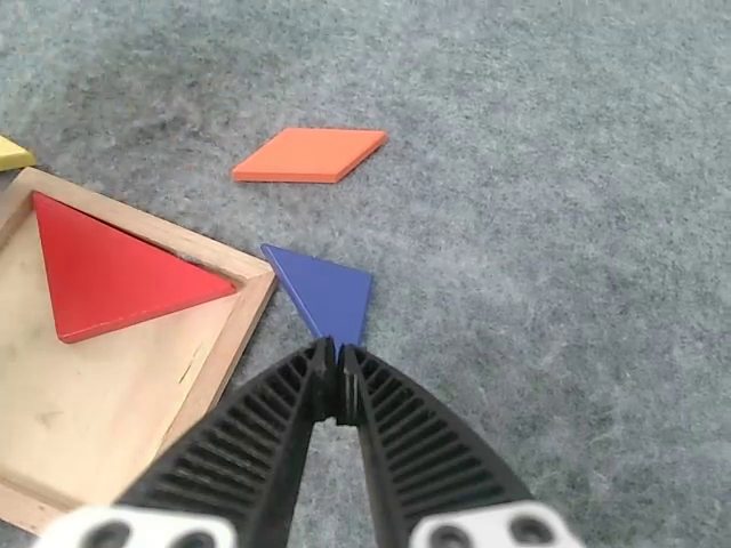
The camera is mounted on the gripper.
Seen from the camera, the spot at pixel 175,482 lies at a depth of 8.6 cm.
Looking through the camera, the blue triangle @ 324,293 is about 21.6 cm away.
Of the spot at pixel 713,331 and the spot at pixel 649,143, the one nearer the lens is the spot at pixel 713,331.
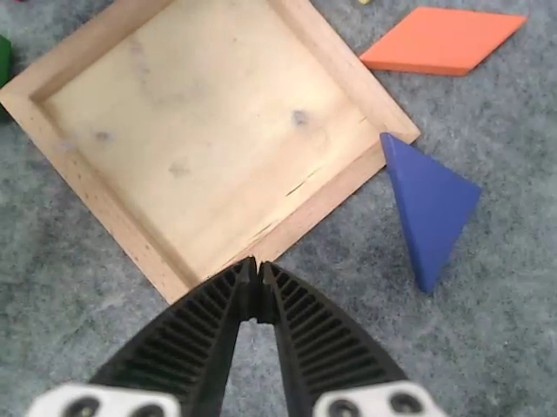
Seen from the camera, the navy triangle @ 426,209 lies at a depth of 16.1 cm.
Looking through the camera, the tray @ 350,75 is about 17.0 cm away.
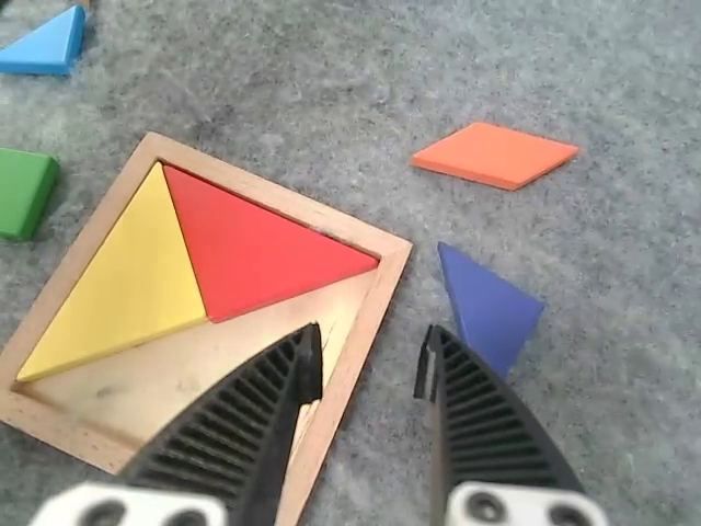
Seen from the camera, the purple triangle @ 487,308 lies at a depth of 19.8 cm.
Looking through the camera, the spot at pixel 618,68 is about 24.7 cm away.
